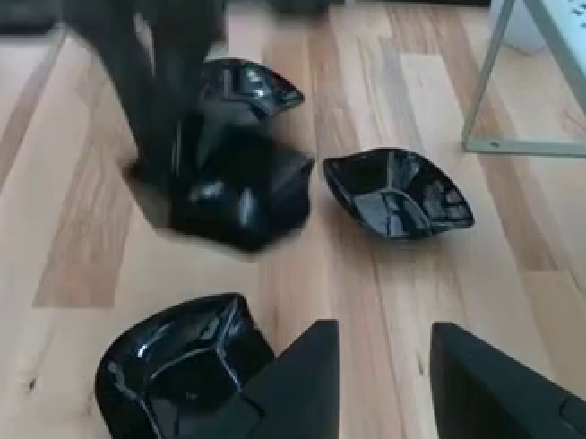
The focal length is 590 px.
What's the black mini plate at (x=391, y=189)'s width? Roughly is fine. -> 0.08 m.
Between the rounded dark plate at (x=189, y=357) and the black mini plate at (x=391, y=189), how far is it? Roughly is fine. -> 0.19 m.
Let me know the depth of the rounded dark plate at (x=189, y=357). Roughly is fine. -> 0.31 m.
How far is the black mini plate at (x=391, y=189) from where the picture was taken? Roughly is fine. -> 0.41 m.
